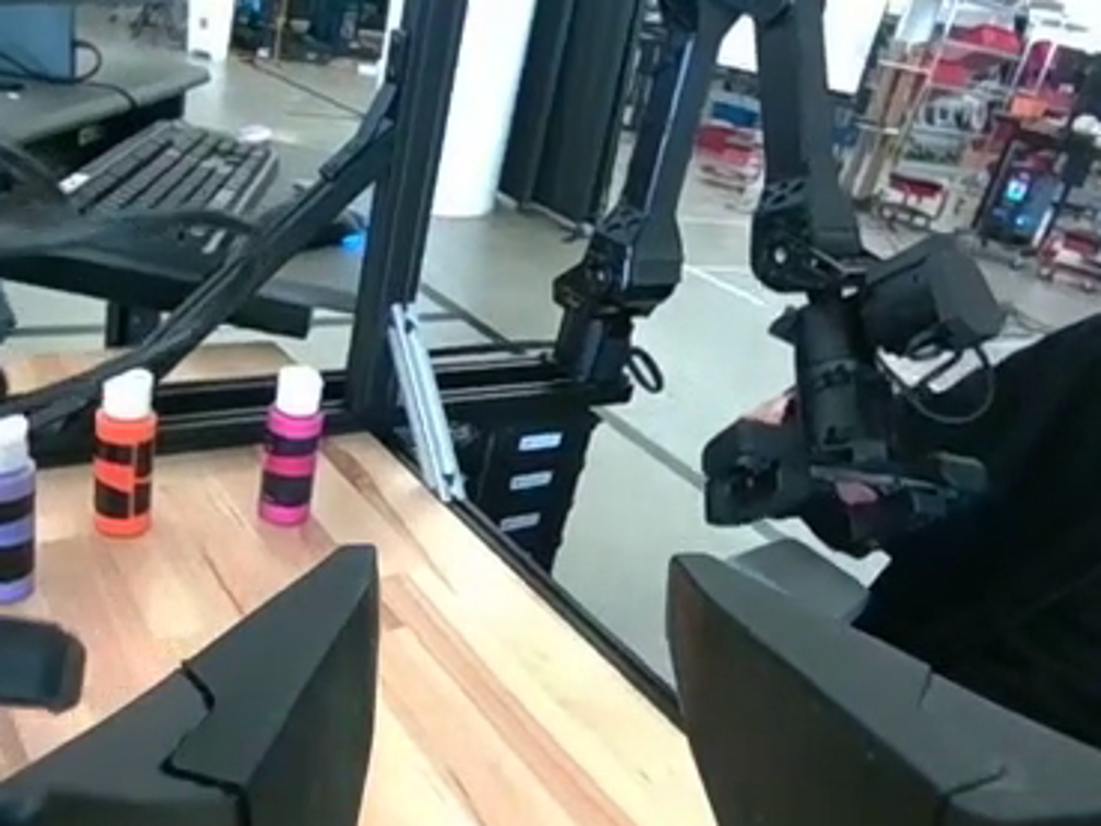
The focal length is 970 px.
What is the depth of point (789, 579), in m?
0.803
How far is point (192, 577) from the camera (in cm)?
55.4
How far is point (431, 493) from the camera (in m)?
0.690
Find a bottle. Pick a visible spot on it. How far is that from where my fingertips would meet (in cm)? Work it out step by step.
Where the fingertips would meet: pixel (528, 589), depth ≈ 11.0 cm
Bottle: pixel (293, 430), depth ≈ 59.5 cm
Ahead = object depth - fingertip depth = 59.5 - 11.0 = 48.5 cm
Right of the fingertips ≈ -9.9 cm
Down from the fingertips ≈ -1.3 cm
Straight-line distance = √(ahead² + right² + down²) = √(48.5² + (-9.9)² + (-1.3)²) = 49.5 cm
